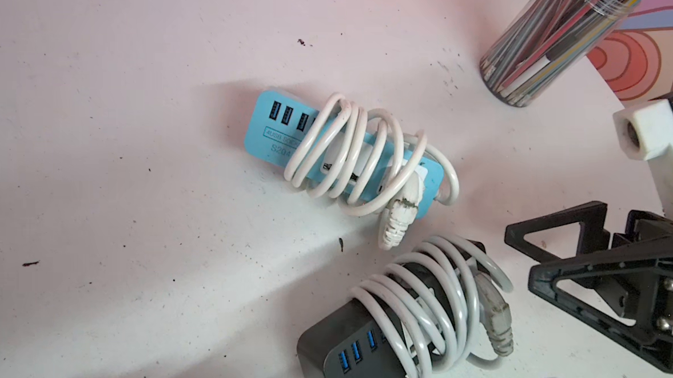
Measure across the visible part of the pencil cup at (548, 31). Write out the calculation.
Real size ≈ 7.6 cm
Edge pixels: (526, 10), (577, 59)
Size in the image = √((577 - 526)² + (59 - 10)²) = 71 px
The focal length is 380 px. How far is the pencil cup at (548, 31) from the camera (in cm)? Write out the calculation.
Distance from the camera = focal length · real size / size in the image = 380 · 7.6 / 71 = 40.7 cm
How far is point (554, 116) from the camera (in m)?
0.50
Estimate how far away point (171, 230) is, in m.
0.27
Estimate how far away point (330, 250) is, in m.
0.31
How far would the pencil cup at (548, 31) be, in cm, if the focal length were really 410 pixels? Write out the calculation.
Distance from the camera = focal length · real size / size in the image = 410 · 7.6 / 71 = 43.9 cm
